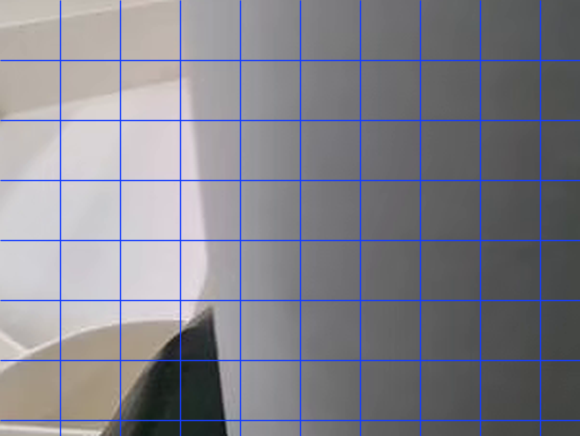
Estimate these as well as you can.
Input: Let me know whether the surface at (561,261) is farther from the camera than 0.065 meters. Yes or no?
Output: no
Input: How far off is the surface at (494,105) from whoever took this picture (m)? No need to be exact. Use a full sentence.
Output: In camera coordinates, the surface at (494,105) has a depth of 0.04 meters.
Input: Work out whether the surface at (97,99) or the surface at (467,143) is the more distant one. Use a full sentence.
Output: Of the surface at (97,99) and the surface at (467,143), the camera is farther from the surface at (97,99).
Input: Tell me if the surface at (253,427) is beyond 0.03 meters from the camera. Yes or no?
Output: yes
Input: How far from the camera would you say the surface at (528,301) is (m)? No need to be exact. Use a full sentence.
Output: In camera coordinates, the surface at (528,301) has a depth of 0.05 meters.
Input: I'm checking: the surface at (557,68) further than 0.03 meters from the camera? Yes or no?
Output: yes
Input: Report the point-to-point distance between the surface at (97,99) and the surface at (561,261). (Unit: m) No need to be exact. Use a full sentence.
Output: The surface at (561,261) lies at a distance from the surface at (97,99) of about 0.28 meters.
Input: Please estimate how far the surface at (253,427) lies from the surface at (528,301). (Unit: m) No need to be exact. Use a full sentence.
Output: The segment joining the surface at (253,427) and the surface at (528,301) has a length of 0.02 meters.
